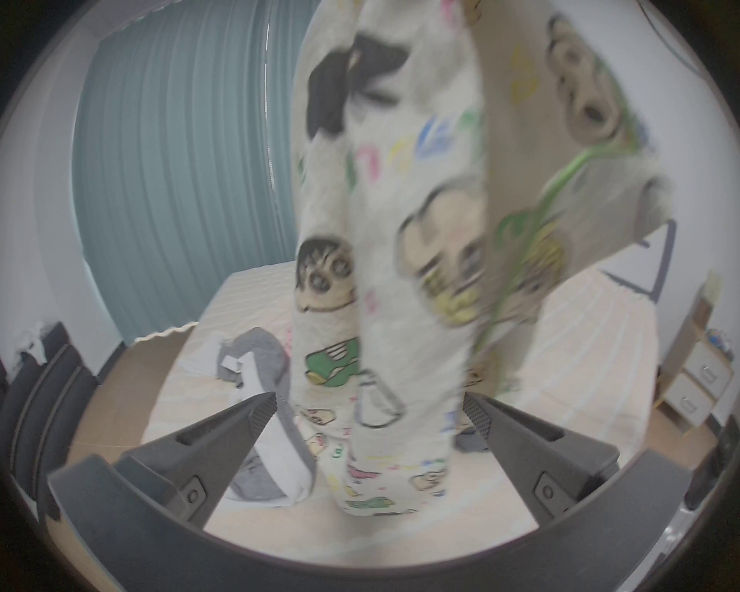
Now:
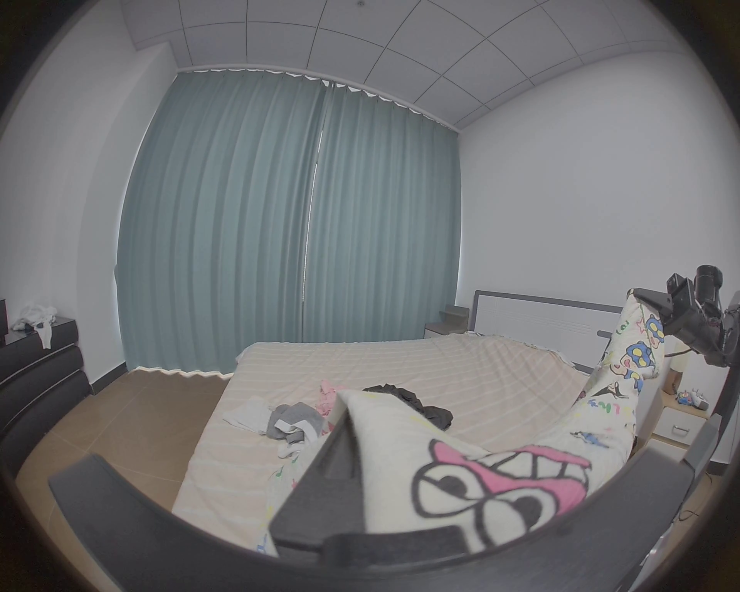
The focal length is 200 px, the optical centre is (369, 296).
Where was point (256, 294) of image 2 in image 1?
[225, 223]
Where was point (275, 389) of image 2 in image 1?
[242, 318]
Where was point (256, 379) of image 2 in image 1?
[224, 311]
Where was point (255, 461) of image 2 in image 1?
[204, 415]
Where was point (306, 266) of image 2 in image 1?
[273, 175]
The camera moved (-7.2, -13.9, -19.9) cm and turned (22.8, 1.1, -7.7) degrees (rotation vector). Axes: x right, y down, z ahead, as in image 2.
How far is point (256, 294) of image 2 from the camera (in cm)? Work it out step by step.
Match in image 1: (225, 223)
Lens distortion: too large to triangulate
Estimated depth ≈ 146.0 cm
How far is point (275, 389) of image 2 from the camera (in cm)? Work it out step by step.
Match in image 1: (242, 318)
Lens distortion: too large to triangulate
Estimated depth ≈ 72.3 cm
